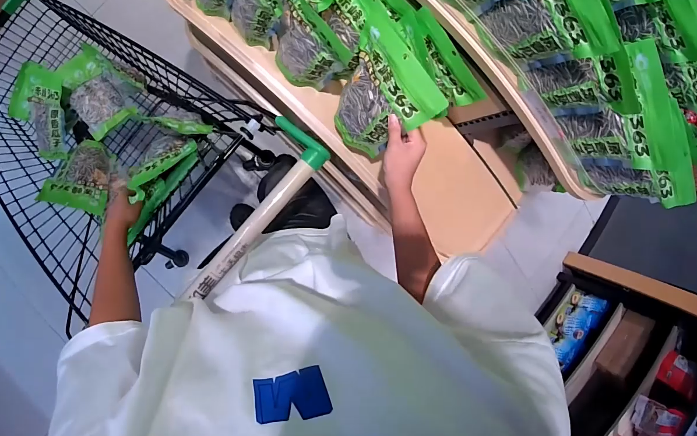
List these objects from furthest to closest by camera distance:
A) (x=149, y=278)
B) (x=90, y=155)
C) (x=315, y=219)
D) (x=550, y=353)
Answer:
(x=149, y=278) → (x=90, y=155) → (x=315, y=219) → (x=550, y=353)

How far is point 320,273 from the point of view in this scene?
0.39 m

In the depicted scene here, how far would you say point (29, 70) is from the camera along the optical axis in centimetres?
61.2

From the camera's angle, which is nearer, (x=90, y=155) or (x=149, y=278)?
(x=90, y=155)

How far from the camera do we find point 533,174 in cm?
77.2

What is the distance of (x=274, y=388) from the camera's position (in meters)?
0.24

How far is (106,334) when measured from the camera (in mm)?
296

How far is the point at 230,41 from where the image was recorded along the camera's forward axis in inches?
26.09

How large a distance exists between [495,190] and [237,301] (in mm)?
645

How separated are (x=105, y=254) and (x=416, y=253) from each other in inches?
17.83

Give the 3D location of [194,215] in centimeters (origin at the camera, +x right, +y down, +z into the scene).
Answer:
(-57.7, -1.1, 126.1)

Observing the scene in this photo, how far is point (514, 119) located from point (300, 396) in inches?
23.45

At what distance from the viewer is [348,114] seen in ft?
2.06

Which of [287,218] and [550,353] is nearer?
[550,353]

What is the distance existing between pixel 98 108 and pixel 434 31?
0.80m

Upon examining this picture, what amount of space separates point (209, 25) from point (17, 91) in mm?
629

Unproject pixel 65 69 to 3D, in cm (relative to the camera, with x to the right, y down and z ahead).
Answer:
(-73.1, -41.3, 67.7)

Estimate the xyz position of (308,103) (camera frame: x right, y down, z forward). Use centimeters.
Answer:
(-8.1, -25.2, 76.1)

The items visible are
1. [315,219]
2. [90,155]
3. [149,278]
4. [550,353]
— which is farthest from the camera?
[149,278]

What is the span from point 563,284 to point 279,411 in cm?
200.4

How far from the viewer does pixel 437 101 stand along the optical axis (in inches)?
19.07

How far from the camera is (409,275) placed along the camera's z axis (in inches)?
19.62
